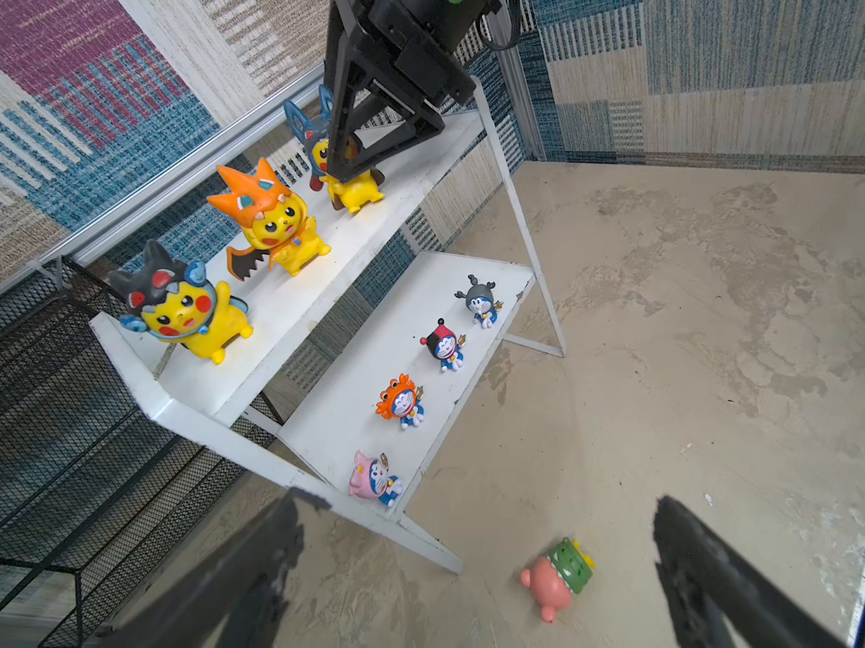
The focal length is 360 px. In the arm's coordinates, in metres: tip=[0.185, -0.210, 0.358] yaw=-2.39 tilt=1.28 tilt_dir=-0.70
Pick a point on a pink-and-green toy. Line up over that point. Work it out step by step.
Pink-and-green toy: at (557, 572)
Going straight down, the gripper lands: below the image
Gap right in the image ≈ -0.046 m
Gap up in the image ≈ 0.051 m
Image right, in the arm's axes = (cos(yaw), sin(yaw)) = (cos(-2.39), sin(-2.39)) = (-0.731, -0.683)
Image up, in the arm's axes = (-sin(yaw), cos(yaw)) = (0.683, -0.731)
Move = gap right × image right + gap up × image up = -0.046 × (-0.731, -0.683) + 0.051 × (0.683, -0.731) = (0.068, -0.006) m
Goal = tip + move = (0.185, -0.210) + (0.068, -0.006) = (0.253, -0.216) m
Distance to move = √(0.068² + (-0.006)²) = 0.068 m
Lined up before the move (within 0.02 m)? 0.068 ≥ 0.02, so no
